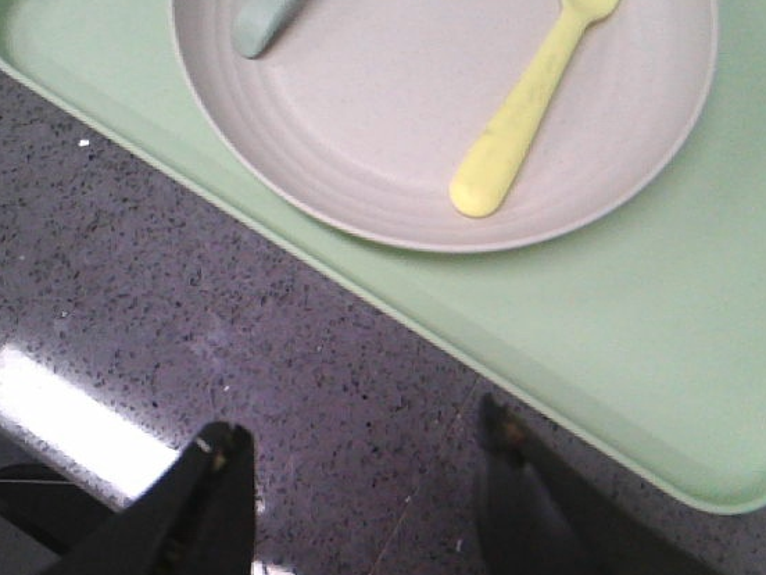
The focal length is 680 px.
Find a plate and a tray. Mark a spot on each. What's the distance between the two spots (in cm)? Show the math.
Plate: at (357, 115), depth ≈ 29.2 cm
Tray: at (644, 327), depth ≈ 27.5 cm
Offset in the image plane ≈ 14.5 cm
Depth offset = 29.2 - 27.5 = 1.7 cm
Straight-line distance = √(offset in the image plane² + depth offset²) = √(14.5² + 1.7²) = 14.6 cm
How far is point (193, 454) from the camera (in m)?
0.099
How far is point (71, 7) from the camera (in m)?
0.304
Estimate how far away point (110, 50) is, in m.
0.298
